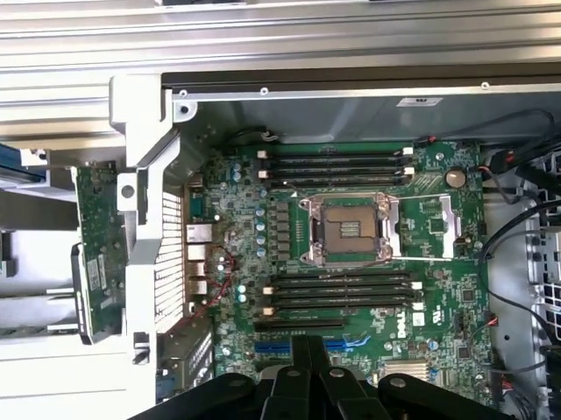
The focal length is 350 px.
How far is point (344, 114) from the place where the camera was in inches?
10.78

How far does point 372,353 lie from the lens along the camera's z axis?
35.3cm

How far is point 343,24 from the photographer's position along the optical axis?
15.15 inches

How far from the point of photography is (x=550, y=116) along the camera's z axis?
10.61 inches

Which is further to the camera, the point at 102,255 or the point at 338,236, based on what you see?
the point at 338,236

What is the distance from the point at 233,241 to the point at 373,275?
0.488 feet

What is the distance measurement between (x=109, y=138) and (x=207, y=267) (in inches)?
7.31

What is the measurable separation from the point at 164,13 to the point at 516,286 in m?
0.50

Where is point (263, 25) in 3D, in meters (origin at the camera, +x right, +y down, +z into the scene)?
(-0.018, -0.213, 0.387)

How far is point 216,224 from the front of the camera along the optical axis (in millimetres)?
358

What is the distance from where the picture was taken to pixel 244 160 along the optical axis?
364mm

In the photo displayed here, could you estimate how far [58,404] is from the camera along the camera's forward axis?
37.1 cm

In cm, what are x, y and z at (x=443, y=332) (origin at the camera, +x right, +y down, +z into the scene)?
(16.9, 12.2, 35.4)

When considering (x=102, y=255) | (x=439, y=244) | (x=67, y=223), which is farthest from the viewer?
(x=439, y=244)

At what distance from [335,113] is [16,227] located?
0.856 feet

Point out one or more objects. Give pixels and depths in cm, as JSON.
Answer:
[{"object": "perforated wall", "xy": [168, 253], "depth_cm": 28.3}, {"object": "grey fixture", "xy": [35, 211], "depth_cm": 28.4}, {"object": "ram", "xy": [342, 296], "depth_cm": 35.4}, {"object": "CPU socket", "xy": [347, 229], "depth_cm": 35.9}]

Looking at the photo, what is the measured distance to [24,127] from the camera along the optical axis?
388 mm

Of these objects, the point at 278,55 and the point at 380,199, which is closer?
the point at 380,199
